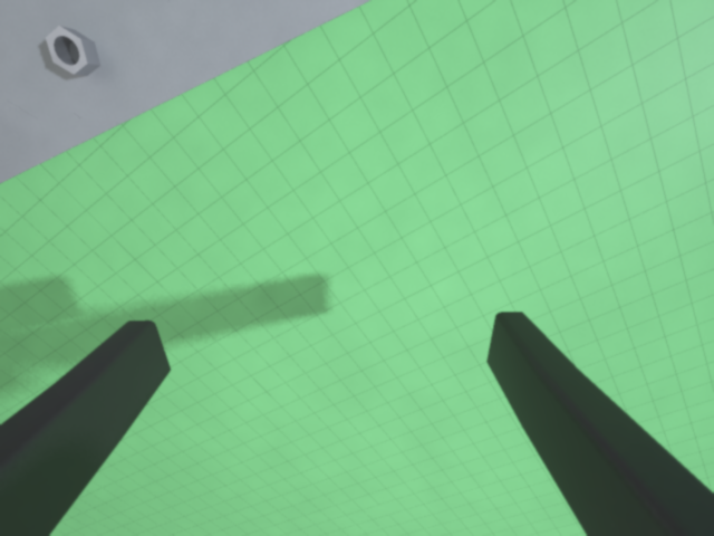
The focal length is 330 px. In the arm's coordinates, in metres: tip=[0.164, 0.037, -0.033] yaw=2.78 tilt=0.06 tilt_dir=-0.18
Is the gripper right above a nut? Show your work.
Nut: at (64, 55)
Going straight down, the gripper lands at: (342, 267)
Offset right in the image: about -0.099 m
Offset up in the image: about 0.089 m
Image right, in the arm's axes = (cos(yaw), sin(yaw)) = (cos(2.78), sin(2.78)) = (-0.935, 0.354)
Image up, in the arm's axes = (-sin(yaw), cos(yaw)) = (-0.354, -0.935)
Move = offset right * image right + offset up * image up = -0.099 * (-0.935, 0.354) + 0.089 * (-0.354, -0.935) = (0.061, -0.118) m
Target = tip + move = (0.164, 0.037) + (0.061, -0.118) = (0.225, -0.081) m
Length of the move = sqrt(0.061^2 + (-0.118)^2) = 0.133 m
Lined up (within 0.02 m)? 0.133 >= 0.02, so no
